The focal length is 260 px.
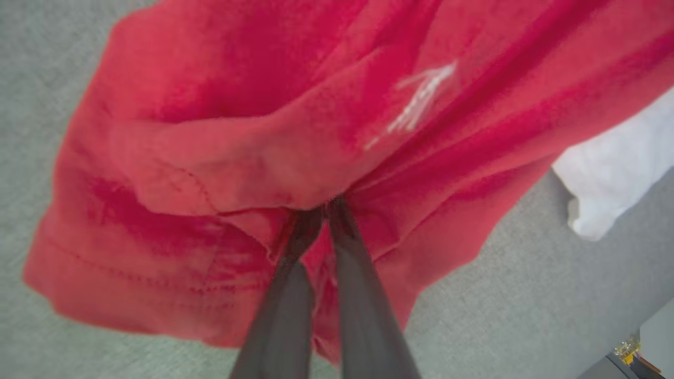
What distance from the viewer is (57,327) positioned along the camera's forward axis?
0.277 feet

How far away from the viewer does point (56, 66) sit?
63mm

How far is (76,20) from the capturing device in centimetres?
6.2

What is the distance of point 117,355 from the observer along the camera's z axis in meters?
0.090
